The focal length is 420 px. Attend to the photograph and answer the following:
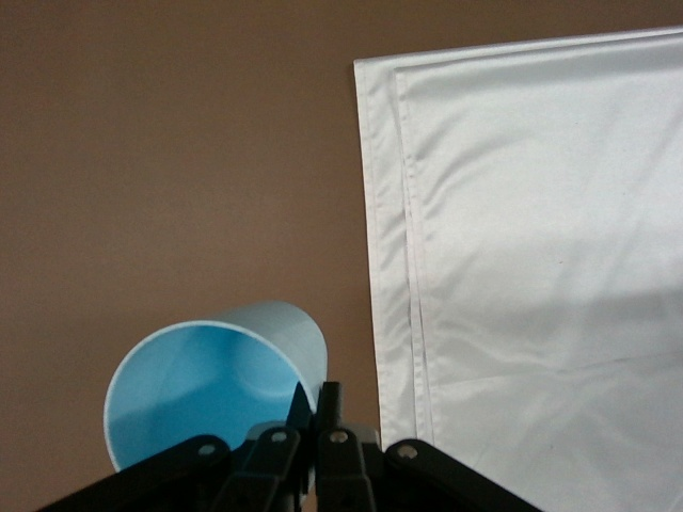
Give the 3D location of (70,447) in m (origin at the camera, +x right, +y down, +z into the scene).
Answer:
(-0.326, 0.223, 0.488)

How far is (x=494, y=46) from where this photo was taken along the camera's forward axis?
0.450 metres

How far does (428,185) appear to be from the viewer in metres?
0.461

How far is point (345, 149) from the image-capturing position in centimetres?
46.4

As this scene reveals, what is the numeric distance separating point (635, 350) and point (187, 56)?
0.606 m

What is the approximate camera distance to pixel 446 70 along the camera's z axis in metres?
0.452

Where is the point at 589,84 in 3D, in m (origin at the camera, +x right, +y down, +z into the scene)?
(0.269, -0.193, 0.450)

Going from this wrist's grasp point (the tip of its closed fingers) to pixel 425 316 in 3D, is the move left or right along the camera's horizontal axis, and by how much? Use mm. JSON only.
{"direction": "right", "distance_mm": 101}

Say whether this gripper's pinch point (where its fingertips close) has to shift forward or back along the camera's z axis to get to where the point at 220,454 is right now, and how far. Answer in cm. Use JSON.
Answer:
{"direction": "back", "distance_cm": 5.5}

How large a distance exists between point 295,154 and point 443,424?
0.352 metres

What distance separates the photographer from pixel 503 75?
0.451 m

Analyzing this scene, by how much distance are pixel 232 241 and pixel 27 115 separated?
276mm

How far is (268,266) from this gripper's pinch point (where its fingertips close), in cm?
32.3

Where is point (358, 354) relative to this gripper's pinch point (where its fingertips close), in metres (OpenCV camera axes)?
(0.025, 0.046, 0.311)

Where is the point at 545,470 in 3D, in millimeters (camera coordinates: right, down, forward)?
(233, 243, 474)

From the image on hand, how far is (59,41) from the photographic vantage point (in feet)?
1.526

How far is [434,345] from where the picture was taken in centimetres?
47.0

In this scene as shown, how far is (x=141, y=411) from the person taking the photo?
15.3cm

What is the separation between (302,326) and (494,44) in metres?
0.410

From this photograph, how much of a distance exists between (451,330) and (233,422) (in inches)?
12.76

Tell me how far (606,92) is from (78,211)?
610 mm

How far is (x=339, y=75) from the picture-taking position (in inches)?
18.08
